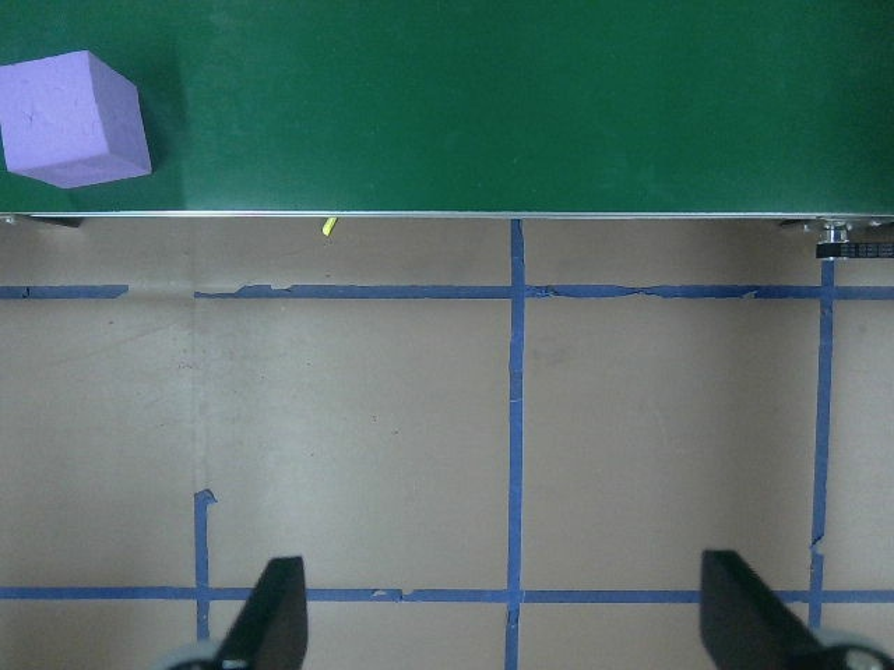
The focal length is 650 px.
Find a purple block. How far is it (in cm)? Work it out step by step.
Location: (70, 112)
Edge pixels: (59, 56), (82, 185)
Size in pixels = sqrt((82 - 59)**2 + (185 - 56)**2) = 131 px
Real size ~ 7.7 cm
Depth = focal length * real size / size in pixels = 650 * 7.7 / 131 = 38.2 cm
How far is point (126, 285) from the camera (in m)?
0.500
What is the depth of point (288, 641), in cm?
13.1
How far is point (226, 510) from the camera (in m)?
0.509
